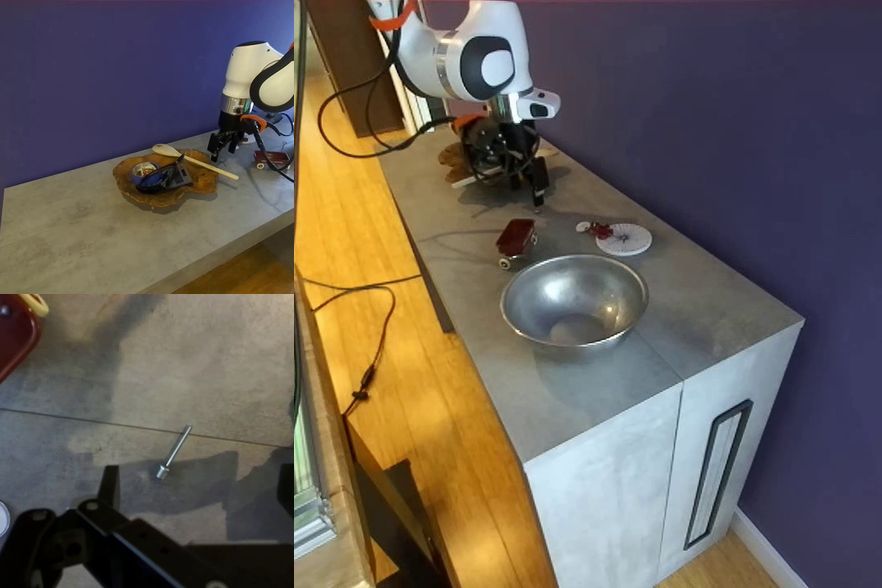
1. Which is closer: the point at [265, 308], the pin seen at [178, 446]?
the point at [265, 308]
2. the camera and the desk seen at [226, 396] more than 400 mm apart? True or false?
false
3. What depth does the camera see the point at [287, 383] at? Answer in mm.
177 mm
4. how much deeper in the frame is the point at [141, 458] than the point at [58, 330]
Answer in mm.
31 mm
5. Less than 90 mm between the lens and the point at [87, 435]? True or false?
false
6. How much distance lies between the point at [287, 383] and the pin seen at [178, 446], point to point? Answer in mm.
74 mm
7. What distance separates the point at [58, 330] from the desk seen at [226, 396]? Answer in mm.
102 mm
